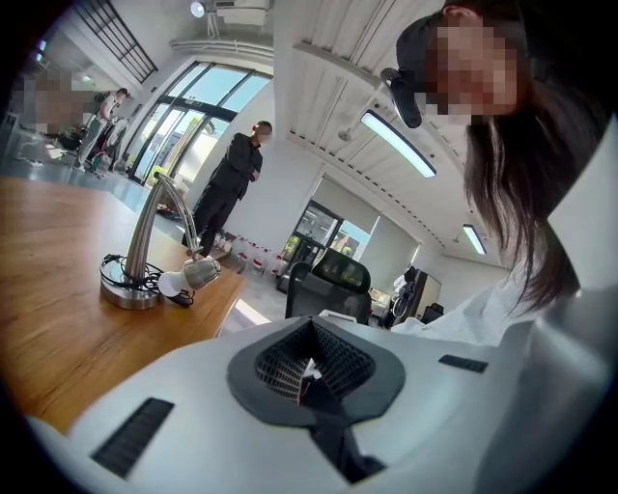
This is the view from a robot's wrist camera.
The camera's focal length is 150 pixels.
Q: whether pixel <363, 215> is farther from the viewer than pixel <229, 250>
A: Yes
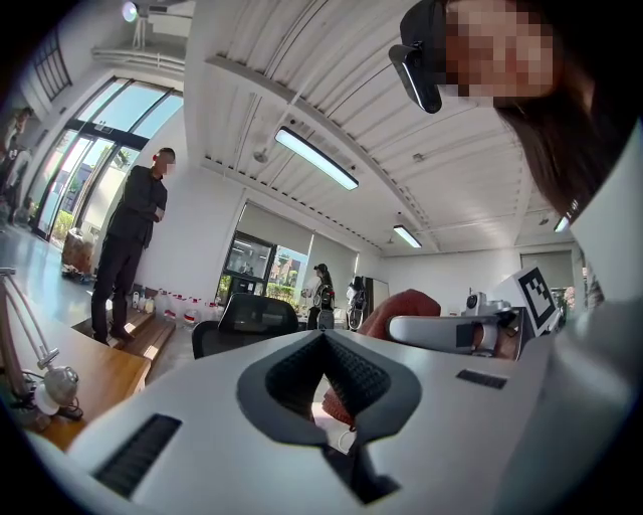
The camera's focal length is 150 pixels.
Q: whether pixel <463, 244> is farther from the viewer than pixel <298, 143>
A: Yes
